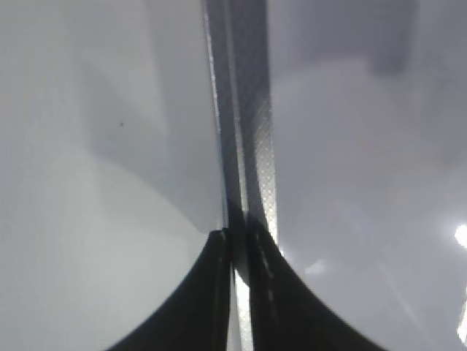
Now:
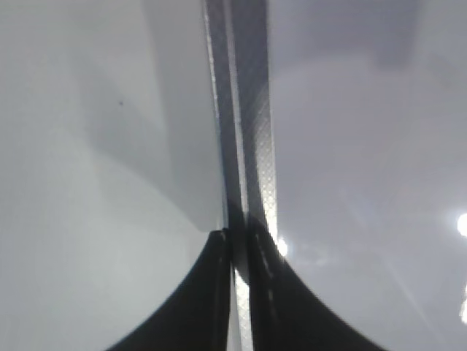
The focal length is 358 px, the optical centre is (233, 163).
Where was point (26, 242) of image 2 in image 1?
[26, 258]
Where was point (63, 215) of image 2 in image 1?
[63, 231]
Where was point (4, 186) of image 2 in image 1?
[6, 203]
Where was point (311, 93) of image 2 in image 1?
[307, 113]
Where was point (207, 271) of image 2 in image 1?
on the gripper
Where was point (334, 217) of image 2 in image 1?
[331, 233]
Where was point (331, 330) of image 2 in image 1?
on the gripper
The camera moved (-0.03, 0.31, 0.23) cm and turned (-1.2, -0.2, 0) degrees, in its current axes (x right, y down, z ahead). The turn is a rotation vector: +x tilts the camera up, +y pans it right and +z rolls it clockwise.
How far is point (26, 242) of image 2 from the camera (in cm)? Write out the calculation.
Same point in image 1: (26, 258)
Lens distortion: small
With the camera's turn undone = (26, 258) rotated by (1.2, 0.2, 0) degrees = (29, 250)
Disparity in y = 250 - 242 = 8 px, too small to triangulate
Estimated depth ≈ 12.2 cm
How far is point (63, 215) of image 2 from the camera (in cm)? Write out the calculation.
Same point in image 1: (63, 231)
Lens distortion: small
With the camera's turn undone = (63, 231) rotated by (1.2, 0.2, 0) degrees = (65, 223)
Disparity in y = 223 - 215 = 8 px, too small to triangulate
Estimated depth ≈ 11.9 cm
